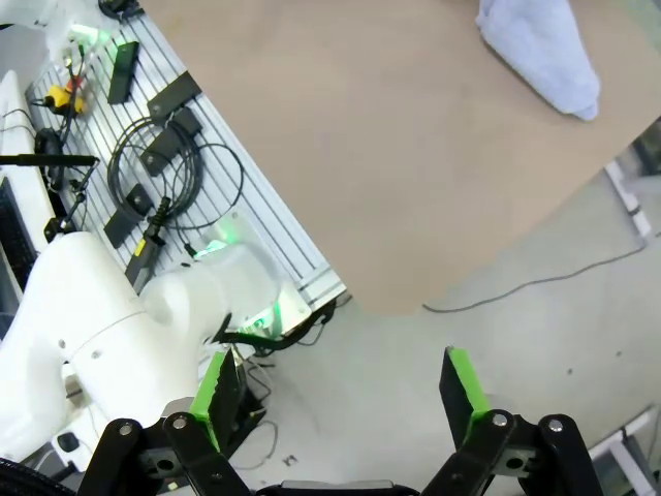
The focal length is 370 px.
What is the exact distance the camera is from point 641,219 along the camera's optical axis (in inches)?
43.89

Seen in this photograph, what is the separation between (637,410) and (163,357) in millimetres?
1904

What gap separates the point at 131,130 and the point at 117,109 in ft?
0.376

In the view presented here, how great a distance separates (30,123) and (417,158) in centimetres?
107.0

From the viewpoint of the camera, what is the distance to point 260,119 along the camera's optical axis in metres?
0.492

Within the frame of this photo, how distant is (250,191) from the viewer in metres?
0.662

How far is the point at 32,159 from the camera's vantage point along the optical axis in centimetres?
49.6

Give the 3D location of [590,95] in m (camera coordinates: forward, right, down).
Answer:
(0.349, 0.315, -0.195)

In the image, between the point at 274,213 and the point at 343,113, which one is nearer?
the point at 343,113

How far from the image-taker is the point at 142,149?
0.703 metres

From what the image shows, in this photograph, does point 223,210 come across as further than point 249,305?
Yes

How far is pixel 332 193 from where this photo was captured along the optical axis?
482 millimetres

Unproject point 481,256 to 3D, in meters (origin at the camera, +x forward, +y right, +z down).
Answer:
(0.447, 0.190, 0.001)

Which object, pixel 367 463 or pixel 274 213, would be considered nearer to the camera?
pixel 274 213

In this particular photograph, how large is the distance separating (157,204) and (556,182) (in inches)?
28.05

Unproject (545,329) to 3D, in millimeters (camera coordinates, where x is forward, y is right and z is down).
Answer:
(1287, 841, 285)

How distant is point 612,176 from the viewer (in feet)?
3.666

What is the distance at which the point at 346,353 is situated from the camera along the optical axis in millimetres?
1503

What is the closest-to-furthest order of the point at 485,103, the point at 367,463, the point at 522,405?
the point at 485,103, the point at 522,405, the point at 367,463

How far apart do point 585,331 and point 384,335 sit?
83.3 cm

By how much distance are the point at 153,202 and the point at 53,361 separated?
47.2 cm

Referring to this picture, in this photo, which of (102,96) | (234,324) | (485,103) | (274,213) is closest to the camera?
(485,103)

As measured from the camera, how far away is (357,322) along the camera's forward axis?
1473 mm
